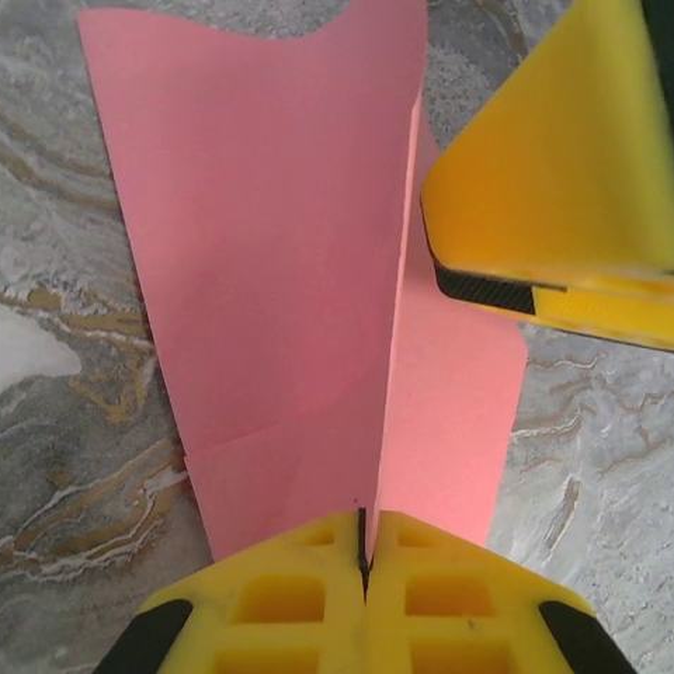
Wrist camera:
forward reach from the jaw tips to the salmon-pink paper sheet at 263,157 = 6.9cm
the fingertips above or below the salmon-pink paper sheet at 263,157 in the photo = below
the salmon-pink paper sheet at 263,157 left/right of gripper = left
